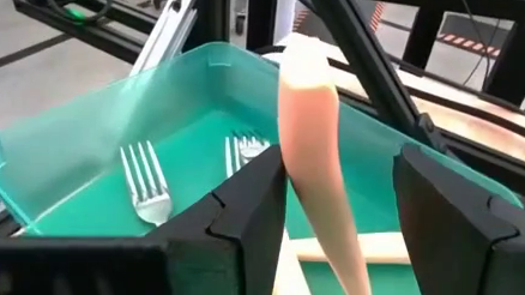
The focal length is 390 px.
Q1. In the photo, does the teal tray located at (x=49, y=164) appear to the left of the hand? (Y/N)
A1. Y.

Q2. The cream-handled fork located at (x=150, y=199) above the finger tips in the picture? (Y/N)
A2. N.

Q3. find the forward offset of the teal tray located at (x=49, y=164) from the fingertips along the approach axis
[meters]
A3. Approximately 0.117 meters.

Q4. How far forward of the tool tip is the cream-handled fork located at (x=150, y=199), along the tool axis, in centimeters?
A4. Approximately 12.4 centimeters.

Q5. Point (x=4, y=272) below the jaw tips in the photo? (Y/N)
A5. Y.

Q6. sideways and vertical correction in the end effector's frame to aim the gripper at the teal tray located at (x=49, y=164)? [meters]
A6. 0.172 meters left; 0.071 meters down.

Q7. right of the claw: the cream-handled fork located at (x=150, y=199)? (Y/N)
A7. N.

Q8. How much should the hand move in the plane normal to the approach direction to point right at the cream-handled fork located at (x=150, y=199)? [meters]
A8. 0.114 meters left; 0.102 meters down.

